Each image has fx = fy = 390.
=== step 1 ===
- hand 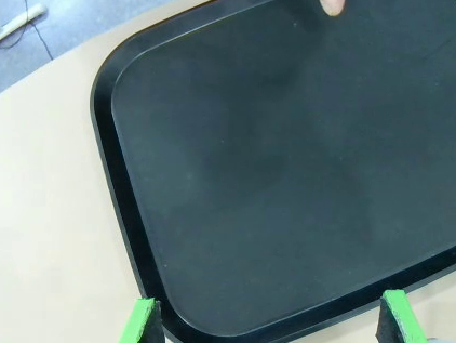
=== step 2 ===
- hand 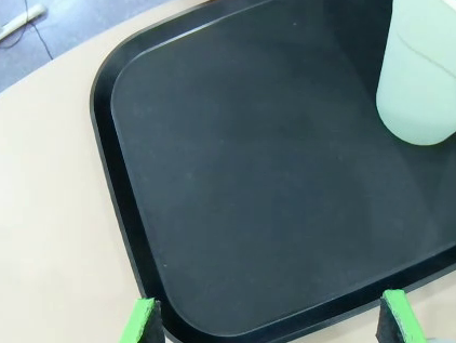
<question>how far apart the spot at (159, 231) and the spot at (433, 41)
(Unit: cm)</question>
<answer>Approximately 21.6 centimeters.</answer>
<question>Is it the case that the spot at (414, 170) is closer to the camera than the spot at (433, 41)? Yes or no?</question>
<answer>No.</answer>
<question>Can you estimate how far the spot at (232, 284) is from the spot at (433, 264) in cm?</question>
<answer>Approximately 13.9 centimeters.</answer>
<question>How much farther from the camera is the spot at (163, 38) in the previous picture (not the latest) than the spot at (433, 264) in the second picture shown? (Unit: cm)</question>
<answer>8.6 centimeters.</answer>
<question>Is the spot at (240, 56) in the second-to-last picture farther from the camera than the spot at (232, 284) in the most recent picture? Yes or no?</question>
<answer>Yes.</answer>
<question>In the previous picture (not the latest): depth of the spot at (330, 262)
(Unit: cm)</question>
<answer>Approximately 25.1 centimeters.</answer>
